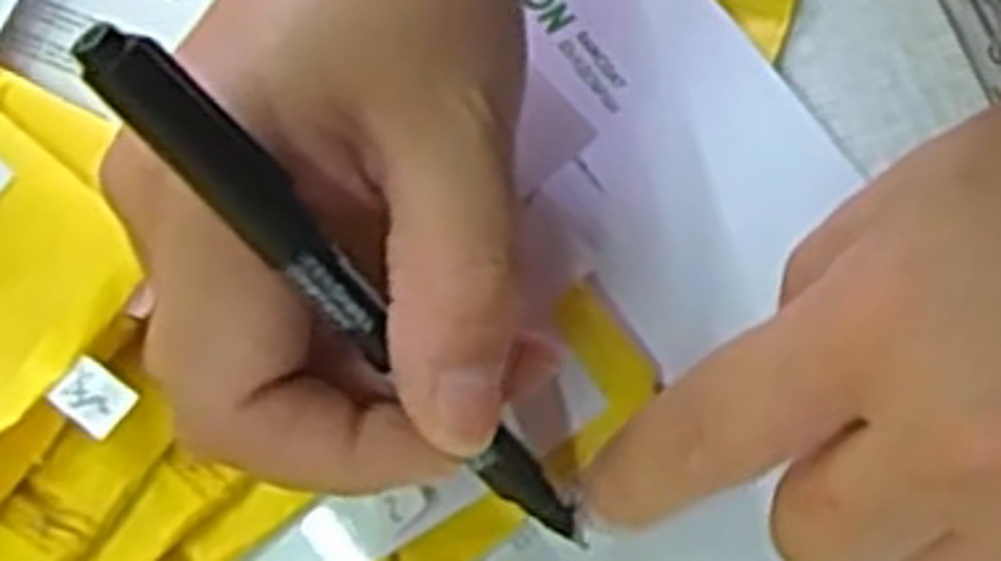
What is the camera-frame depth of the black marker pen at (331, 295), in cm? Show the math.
Edges: (88, 30), (580, 528)
Physical size across the view ~ 11.4 cm
Size in the image = sqrt((580 - 88)**2 + (528 - 30)**2) = 700 px
Focal length ~ 1560 px
Depth = focal length * physical size / size in the image = 1560 * 11.4 / 700 = 25.4 cm
